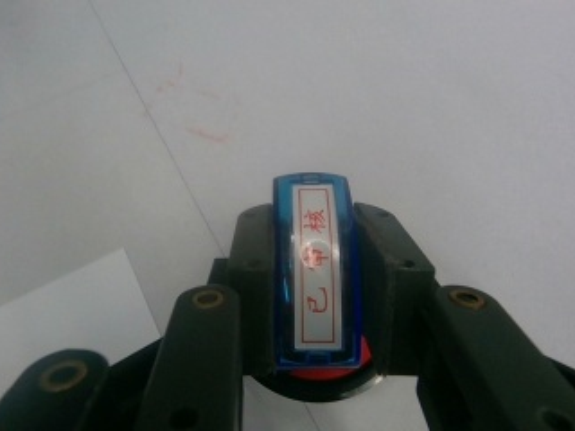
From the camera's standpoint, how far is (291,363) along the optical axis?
3.40 inches

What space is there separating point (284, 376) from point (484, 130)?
145mm

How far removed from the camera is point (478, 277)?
158mm

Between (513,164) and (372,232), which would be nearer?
(372,232)

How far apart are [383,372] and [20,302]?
14.2 centimetres

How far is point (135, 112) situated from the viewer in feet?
0.61

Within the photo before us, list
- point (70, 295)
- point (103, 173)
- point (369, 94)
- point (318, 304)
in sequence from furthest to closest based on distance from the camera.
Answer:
point (369, 94) > point (103, 173) > point (70, 295) > point (318, 304)

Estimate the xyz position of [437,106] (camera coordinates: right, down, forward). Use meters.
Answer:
(0.073, -0.053, 0.192)

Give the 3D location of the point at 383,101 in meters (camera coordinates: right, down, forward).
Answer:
(0.047, -0.056, 0.193)

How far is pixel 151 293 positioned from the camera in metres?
0.15

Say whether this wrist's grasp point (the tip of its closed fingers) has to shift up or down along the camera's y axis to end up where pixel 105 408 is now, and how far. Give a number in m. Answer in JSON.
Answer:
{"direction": "down", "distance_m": 0.022}

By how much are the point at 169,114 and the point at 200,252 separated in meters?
0.07

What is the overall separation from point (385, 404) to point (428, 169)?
3.96 inches

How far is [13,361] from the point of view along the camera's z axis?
0.462ft

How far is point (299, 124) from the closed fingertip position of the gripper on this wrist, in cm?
8.8

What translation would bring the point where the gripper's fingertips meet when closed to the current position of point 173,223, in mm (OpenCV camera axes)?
(-54, -3, 52)

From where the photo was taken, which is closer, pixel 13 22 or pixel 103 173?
pixel 103 173

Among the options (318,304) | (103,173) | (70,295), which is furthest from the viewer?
(103,173)

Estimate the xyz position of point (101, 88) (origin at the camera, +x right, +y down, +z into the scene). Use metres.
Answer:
(-0.093, -0.063, 0.191)

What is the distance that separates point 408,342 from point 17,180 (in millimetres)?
177

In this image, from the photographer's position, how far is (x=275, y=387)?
0.428 ft

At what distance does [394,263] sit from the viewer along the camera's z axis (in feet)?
0.25

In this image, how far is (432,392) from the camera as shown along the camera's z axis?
0.233 ft

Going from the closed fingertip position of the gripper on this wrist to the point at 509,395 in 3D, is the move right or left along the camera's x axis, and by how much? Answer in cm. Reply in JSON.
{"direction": "right", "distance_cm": 2.2}

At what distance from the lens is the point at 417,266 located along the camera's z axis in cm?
7.5

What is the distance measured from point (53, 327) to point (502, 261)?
0.18 metres
